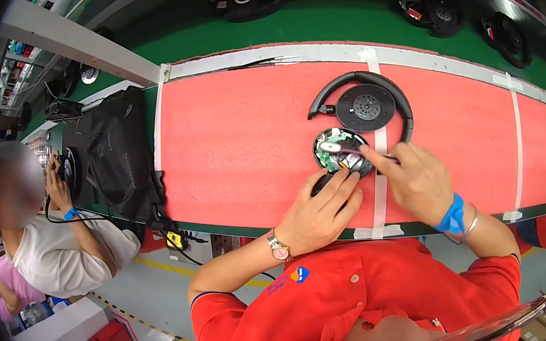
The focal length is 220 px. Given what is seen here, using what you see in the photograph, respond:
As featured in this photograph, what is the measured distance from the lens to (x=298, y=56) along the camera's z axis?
0.342 m

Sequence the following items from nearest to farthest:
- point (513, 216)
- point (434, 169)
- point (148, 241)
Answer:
point (434, 169) → point (513, 216) → point (148, 241)

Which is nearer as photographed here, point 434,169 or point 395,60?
point 434,169

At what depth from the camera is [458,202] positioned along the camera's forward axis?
21.1 centimetres

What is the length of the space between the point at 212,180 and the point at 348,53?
316 mm

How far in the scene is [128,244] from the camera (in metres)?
0.675

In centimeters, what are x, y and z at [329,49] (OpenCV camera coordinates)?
(9.1, -20.9, 33.1)

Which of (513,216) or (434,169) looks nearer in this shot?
(434,169)

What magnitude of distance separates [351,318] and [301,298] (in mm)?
76

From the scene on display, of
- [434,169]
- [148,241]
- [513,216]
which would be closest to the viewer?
[434,169]

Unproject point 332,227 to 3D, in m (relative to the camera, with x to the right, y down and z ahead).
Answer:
(0.074, 0.073, 0.270)

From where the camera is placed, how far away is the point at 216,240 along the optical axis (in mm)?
600

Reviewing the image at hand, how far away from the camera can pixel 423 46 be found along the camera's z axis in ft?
0.971

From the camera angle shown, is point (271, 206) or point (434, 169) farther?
point (271, 206)

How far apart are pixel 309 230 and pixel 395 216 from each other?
0.510 feet

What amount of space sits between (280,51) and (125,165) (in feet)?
1.156

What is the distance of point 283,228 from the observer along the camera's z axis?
31.1 cm

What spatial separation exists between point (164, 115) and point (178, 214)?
7.63 inches

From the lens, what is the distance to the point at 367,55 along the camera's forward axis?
316mm

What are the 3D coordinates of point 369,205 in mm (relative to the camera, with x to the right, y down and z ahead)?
(149, 54, 319)

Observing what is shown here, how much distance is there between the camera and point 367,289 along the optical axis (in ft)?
0.719

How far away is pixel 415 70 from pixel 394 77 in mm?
47

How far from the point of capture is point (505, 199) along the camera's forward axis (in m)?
0.255
